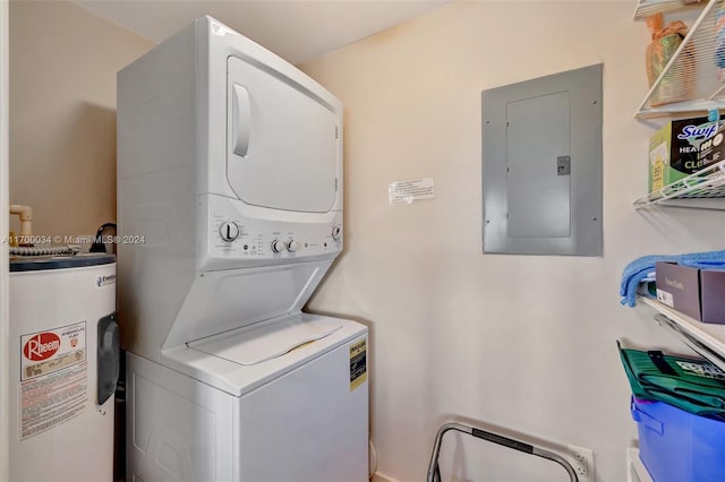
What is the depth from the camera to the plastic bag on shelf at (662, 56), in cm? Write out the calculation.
Edge pixels: (660, 14), (660, 105)
Actual size across the line of sight ≈ 31.1 cm
Size in the image = 105 − 14 = 91 px
Focal length ≈ 300 px
Distance = focal length × actual size ÷ size in the image = 300 × 31.1 ÷ 91 = 102.5 cm
